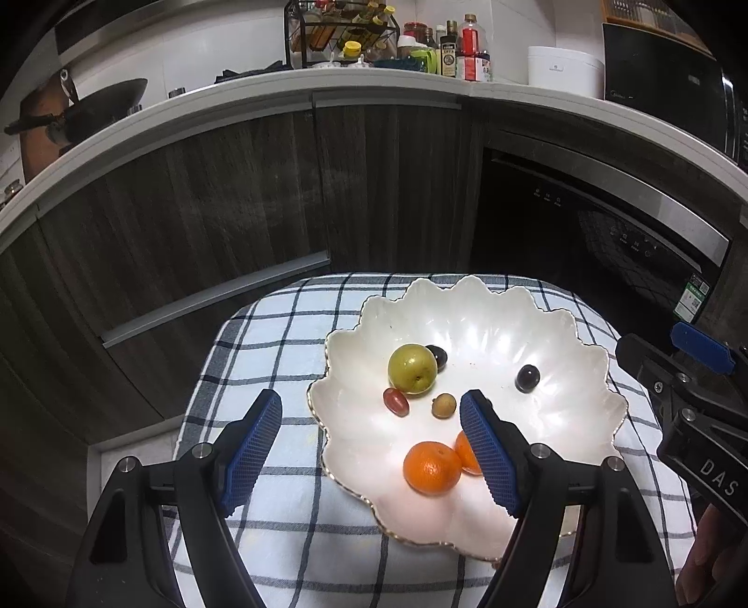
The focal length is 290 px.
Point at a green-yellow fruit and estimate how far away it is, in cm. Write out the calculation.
Location: (413, 369)
Edges: (406, 392), (418, 344)
Size in pixels = √((418 - 406)² + (392 - 344)²) = 49 px
Real size ≈ 4.7 cm
Depth = focal length · real size / size in pixels = 290 · 4.7 / 49 = 27.8 cm
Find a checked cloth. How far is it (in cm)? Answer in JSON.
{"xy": [279, 345], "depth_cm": 34.0}
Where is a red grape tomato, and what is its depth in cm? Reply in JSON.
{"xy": [397, 401], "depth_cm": 26.2}
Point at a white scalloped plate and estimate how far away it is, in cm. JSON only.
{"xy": [576, 420], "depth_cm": 21.9}
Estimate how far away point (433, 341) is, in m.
0.320
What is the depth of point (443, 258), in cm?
80.9
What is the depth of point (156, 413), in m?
0.622
